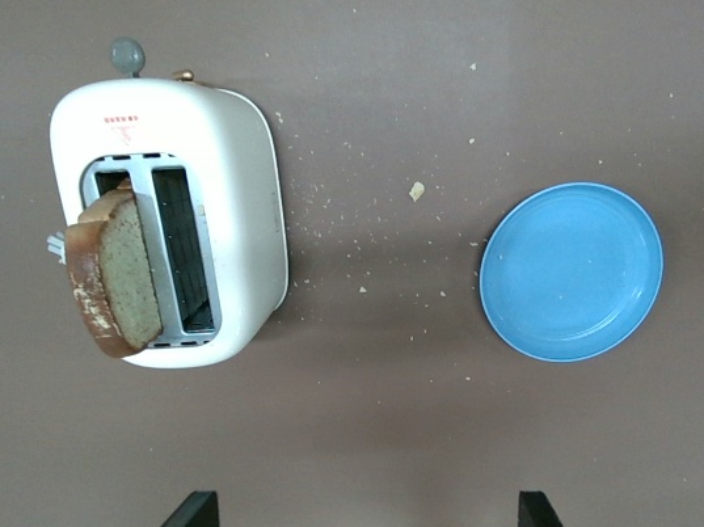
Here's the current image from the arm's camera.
The blue plate — how wide is it in reality? Don't use digits.
Answer: Twenty centimetres.
Identify whichever of the blue plate and the toaster lies farther from the camera.
Answer: The blue plate.
Work out how long the slice located at column 108, row 265 is. Don't use digits.
Answer: Eleven centimetres.
